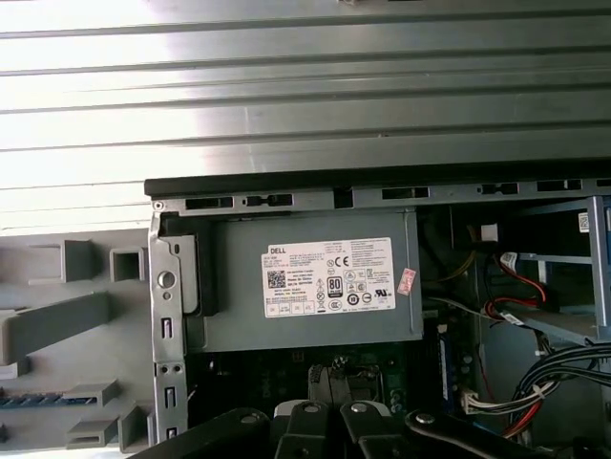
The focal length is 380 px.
Guess how far the spot at pixel (156, 149) is from the lens. Answer: approximately 38.1 centimetres
the depth at the spot at pixel (438, 249)? Answer: approximately 37.7 centimetres
Distance from camera to the spot at pixel (157, 98): does it exceed 16 centimetres? Answer: yes
Guess how far the spot at pixel (64, 361) is from the lens. Answer: approximately 36.7 centimetres
Distance, the spot at pixel (64, 361) to the spot at pixel (156, 149)? Answer: approximately 22.8 centimetres
Using depth, how far is the spot at pixel (223, 131) from the spot at pixel (459, 314)? Answer: approximately 29.5 centimetres
